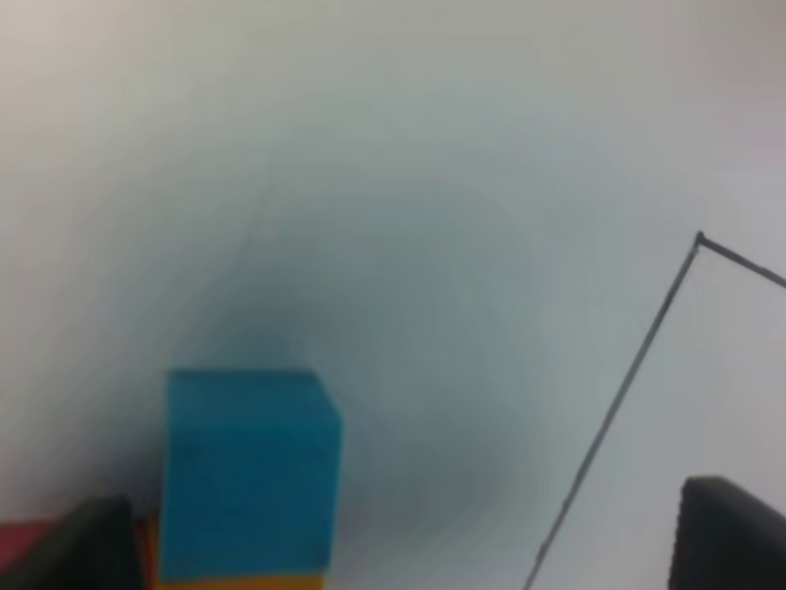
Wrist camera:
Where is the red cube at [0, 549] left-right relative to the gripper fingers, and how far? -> Left by 3.5 inches.
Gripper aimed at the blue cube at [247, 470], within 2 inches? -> Yes.
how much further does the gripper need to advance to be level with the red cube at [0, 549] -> About 2.4 inches.
